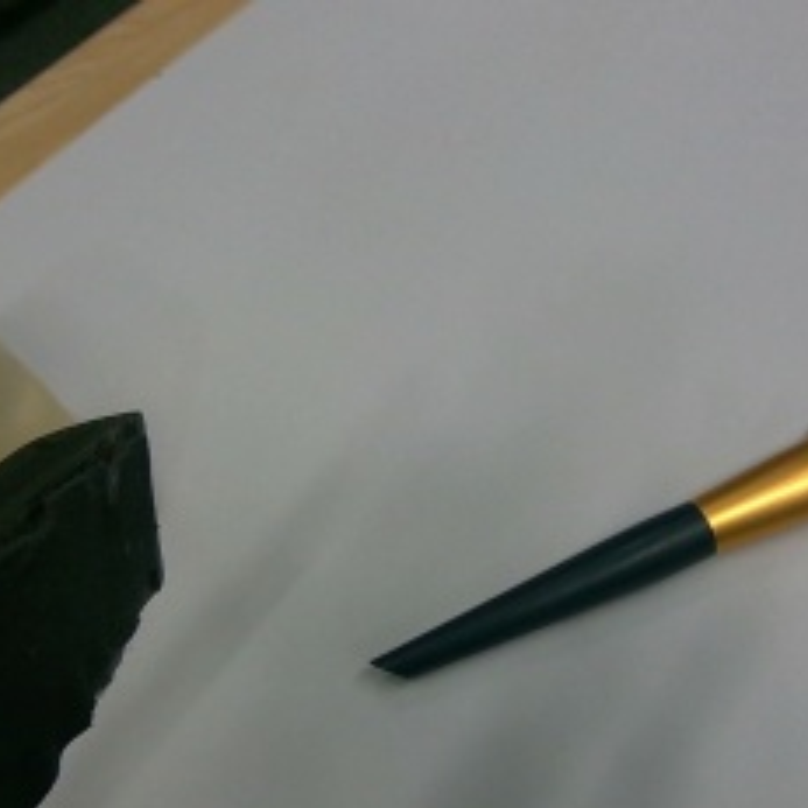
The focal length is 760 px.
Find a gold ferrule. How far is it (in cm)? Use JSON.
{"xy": [802, 480], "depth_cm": 21.1}
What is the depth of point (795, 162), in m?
0.294
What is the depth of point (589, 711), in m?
0.203
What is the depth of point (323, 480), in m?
0.247
